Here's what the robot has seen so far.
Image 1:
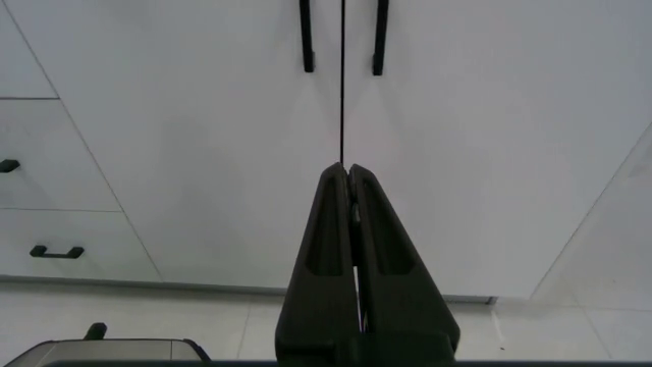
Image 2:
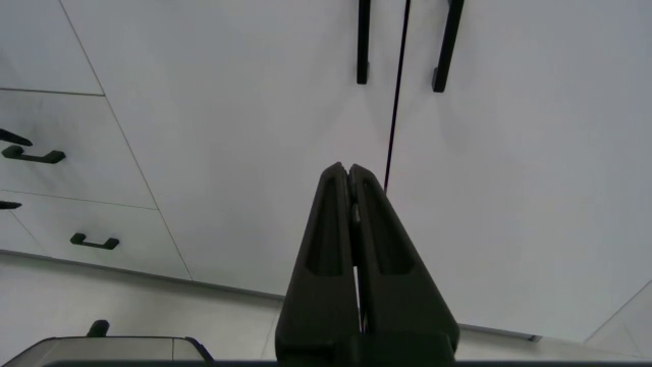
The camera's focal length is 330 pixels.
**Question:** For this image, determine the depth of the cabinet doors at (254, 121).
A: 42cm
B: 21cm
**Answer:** A: 42cm

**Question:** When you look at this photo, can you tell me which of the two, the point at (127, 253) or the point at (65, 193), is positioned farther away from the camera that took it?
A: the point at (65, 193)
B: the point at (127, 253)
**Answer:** B: the point at (127, 253)

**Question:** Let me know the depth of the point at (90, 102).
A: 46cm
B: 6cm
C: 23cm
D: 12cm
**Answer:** A: 46cm

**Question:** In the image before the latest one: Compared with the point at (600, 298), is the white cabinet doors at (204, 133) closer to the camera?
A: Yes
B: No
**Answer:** A: Yes

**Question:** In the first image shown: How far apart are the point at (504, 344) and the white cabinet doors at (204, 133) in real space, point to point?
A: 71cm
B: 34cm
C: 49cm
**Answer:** A: 71cm

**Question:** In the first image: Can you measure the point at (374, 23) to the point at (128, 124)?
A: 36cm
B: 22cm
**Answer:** A: 36cm

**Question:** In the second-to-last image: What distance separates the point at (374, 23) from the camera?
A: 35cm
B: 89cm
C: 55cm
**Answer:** A: 35cm

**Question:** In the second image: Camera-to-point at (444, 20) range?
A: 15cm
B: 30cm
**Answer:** B: 30cm

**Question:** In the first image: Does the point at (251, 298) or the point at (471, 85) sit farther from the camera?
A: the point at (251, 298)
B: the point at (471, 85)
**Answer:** A: the point at (251, 298)

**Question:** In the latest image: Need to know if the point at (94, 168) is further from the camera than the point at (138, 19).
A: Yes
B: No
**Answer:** A: Yes

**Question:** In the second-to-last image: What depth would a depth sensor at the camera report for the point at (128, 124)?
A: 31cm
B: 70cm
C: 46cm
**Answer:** C: 46cm

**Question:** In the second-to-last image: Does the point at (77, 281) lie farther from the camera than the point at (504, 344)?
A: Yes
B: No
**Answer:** A: Yes

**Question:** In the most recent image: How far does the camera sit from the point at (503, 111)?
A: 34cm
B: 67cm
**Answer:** A: 34cm

